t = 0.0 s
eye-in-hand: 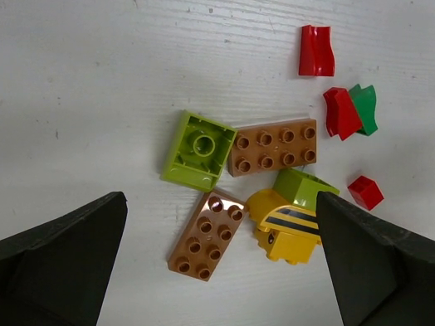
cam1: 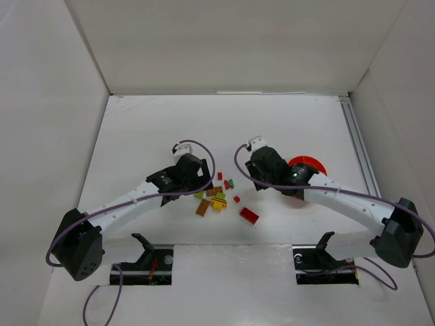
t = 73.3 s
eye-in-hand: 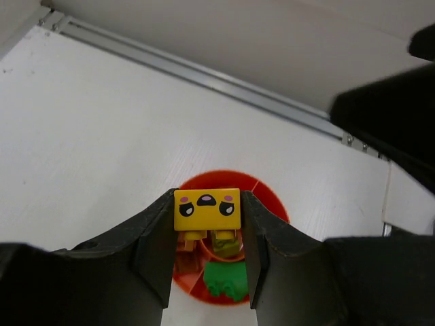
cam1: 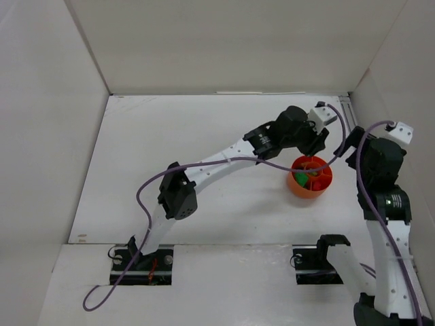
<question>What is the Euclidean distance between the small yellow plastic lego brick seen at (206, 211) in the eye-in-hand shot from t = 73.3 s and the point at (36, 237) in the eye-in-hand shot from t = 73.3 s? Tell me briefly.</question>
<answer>About 34.4 centimetres apart.</answer>
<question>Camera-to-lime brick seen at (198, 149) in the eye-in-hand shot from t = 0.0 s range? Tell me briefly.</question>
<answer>Around 19.9 centimetres.</answer>
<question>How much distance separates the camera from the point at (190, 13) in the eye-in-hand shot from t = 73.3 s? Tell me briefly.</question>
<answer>Somewhere near 45.4 centimetres.</answer>
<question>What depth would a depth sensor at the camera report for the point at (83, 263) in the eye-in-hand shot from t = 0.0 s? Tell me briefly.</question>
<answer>I'd say 11.2 centimetres.</answer>
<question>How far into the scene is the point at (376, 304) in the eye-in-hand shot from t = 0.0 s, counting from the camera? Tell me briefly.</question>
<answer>About 8.7 centimetres.</answer>
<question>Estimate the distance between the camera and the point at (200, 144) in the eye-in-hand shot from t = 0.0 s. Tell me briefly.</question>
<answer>About 20.1 centimetres.</answer>
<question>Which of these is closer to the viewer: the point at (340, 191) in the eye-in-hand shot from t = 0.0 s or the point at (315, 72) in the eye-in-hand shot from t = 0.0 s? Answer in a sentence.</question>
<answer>I'd say the point at (315, 72) in the eye-in-hand shot from t = 0.0 s.</answer>
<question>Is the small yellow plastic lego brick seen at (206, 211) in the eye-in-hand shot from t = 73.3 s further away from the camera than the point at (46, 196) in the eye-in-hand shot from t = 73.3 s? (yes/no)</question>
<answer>no</answer>
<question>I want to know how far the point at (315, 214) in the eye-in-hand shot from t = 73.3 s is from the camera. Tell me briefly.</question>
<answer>The depth is 40.9 centimetres.</answer>
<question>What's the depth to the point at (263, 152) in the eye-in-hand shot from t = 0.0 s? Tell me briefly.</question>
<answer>Estimated at 21.8 centimetres.</answer>
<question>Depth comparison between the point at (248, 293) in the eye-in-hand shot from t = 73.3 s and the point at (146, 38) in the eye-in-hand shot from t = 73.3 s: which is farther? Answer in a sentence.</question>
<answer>That would be the point at (146, 38) in the eye-in-hand shot from t = 73.3 s.</answer>
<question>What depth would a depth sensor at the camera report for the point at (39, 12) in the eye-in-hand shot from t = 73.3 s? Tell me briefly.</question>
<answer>Maybe 52.0 centimetres.</answer>
